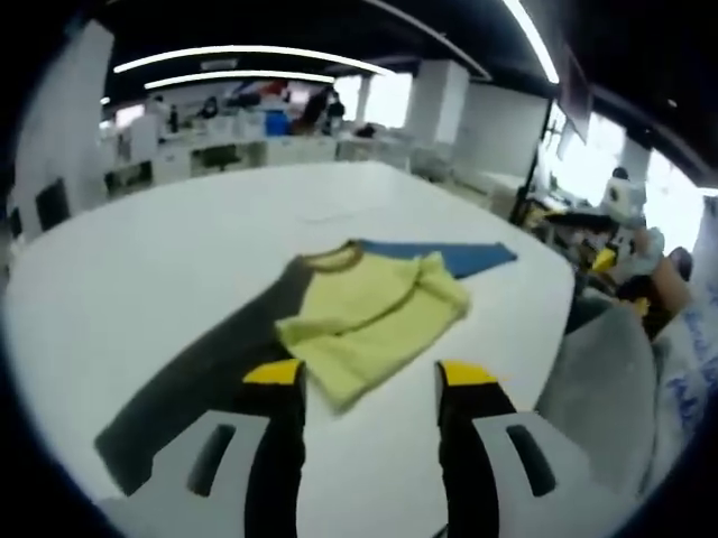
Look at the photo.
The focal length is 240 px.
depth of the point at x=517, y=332 approximately 13.7 inches
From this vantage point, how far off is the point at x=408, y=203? approximately 30.9 inches
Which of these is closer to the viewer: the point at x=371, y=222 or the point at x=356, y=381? the point at x=356, y=381
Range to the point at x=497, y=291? approximately 17.4 inches
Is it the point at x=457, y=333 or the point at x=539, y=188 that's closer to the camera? the point at x=457, y=333
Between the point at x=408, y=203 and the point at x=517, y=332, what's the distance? approximately 21.9 inches
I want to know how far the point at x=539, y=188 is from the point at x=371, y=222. approximately 33.2 inches
